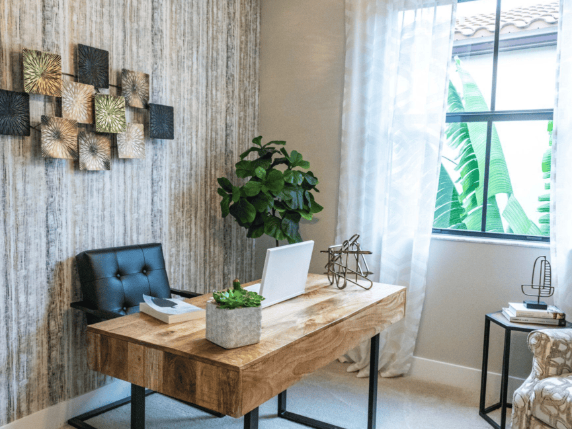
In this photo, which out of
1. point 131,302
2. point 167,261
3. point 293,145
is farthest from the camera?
point 293,145

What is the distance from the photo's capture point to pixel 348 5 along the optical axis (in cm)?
334

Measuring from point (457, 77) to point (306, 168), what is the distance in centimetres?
114

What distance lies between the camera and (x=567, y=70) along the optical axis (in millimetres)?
2748

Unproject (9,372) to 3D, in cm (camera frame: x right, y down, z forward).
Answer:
(-125, 71, 226)

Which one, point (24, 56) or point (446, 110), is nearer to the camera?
point (24, 56)

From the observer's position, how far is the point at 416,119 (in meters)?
3.13

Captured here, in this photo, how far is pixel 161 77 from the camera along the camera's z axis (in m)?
2.93

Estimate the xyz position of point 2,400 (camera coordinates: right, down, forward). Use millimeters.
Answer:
(-1270, 837, 2241)

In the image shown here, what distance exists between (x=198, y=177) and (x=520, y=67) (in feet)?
6.95

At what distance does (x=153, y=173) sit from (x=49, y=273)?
0.82 meters

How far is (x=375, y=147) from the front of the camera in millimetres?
3276

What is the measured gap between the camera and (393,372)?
126 inches

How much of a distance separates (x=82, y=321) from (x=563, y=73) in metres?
2.88

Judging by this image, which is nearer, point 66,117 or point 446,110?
point 66,117

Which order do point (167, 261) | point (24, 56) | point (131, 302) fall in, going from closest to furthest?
point (24, 56)
point (131, 302)
point (167, 261)

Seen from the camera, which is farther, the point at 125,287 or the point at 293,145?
the point at 293,145

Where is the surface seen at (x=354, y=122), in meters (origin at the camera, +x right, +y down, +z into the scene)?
(0.45, -0.61, 3.34)

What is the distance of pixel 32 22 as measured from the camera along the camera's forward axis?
2265 millimetres

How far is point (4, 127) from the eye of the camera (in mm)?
2150

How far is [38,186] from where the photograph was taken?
2.34 metres

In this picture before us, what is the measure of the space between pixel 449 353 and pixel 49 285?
235 centimetres

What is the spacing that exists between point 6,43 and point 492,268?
9.21 ft
